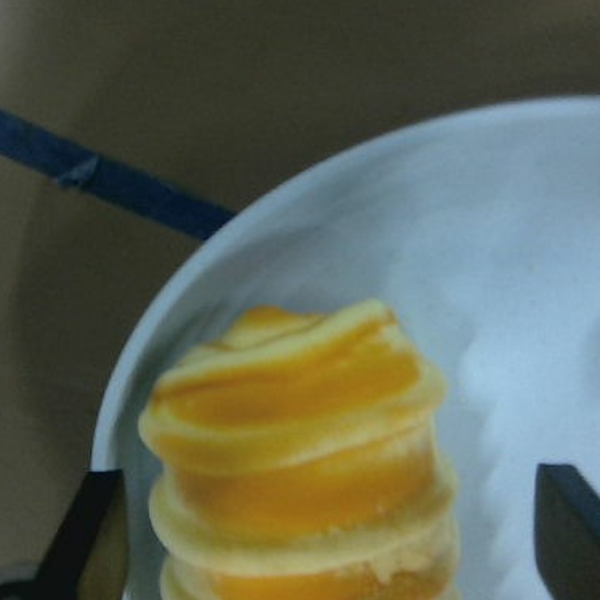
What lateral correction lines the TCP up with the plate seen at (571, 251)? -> 56 millimeters to the right, approximately.
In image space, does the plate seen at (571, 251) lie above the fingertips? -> Yes.
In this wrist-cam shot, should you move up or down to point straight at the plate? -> Up, in the image.
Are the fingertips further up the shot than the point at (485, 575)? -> Yes.
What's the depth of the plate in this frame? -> Estimated at 166 millimeters.
